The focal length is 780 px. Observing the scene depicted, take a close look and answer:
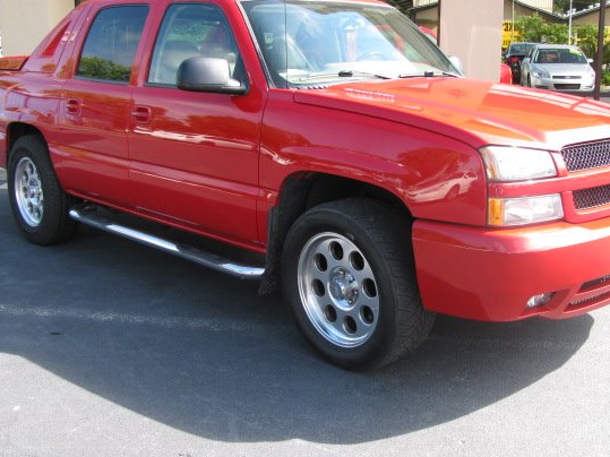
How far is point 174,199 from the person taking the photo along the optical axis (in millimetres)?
4737

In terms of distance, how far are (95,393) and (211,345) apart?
0.75 meters

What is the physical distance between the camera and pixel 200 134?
4.38 meters

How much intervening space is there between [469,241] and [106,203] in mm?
3123

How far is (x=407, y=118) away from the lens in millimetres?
3419

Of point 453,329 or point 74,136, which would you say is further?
point 74,136

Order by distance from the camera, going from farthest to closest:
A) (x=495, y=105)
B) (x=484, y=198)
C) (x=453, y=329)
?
1. (x=453, y=329)
2. (x=495, y=105)
3. (x=484, y=198)

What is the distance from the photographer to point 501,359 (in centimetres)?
402

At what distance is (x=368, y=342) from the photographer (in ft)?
12.2

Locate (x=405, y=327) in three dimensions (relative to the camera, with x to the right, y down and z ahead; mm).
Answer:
(462, 454, 3555)

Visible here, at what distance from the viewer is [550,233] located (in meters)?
3.24

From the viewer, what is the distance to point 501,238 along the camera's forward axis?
3.17 meters

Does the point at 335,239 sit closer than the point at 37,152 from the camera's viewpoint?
Yes

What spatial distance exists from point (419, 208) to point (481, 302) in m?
0.48

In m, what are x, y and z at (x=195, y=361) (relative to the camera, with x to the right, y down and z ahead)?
(-0.57, 0.69, 4.05)

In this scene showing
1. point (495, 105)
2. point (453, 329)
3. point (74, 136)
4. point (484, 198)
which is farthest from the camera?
point (74, 136)

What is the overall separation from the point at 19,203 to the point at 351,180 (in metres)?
3.54

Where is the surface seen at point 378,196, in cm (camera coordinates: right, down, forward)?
(37, -16, 391)

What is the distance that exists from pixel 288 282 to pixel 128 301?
143 centimetres

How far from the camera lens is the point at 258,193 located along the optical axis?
414 centimetres

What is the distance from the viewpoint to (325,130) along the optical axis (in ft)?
12.2

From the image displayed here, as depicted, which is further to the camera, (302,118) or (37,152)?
(37,152)

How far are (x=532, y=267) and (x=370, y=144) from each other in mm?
903
